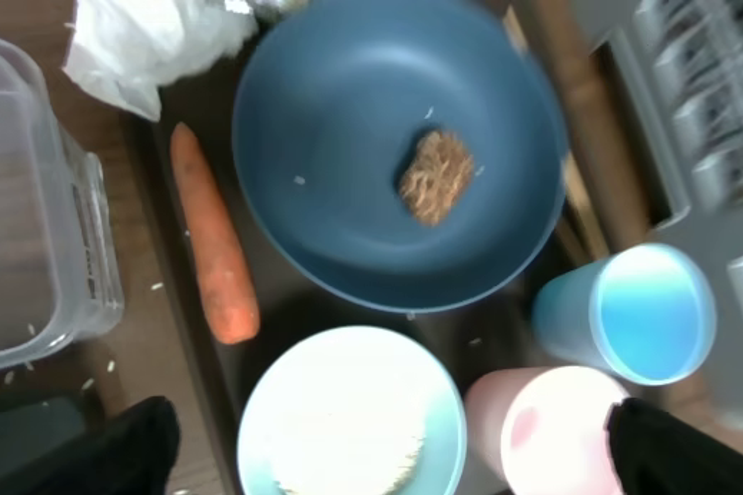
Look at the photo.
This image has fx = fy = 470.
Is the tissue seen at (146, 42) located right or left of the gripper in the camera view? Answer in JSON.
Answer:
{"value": "left"}
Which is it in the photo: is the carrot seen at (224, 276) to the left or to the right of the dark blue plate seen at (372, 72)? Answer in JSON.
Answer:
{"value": "left"}
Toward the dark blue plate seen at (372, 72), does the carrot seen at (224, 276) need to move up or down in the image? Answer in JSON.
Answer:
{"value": "up"}
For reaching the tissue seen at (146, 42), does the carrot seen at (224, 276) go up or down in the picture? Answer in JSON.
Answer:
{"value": "up"}
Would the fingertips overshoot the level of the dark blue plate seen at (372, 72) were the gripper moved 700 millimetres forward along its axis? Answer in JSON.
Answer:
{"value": true}
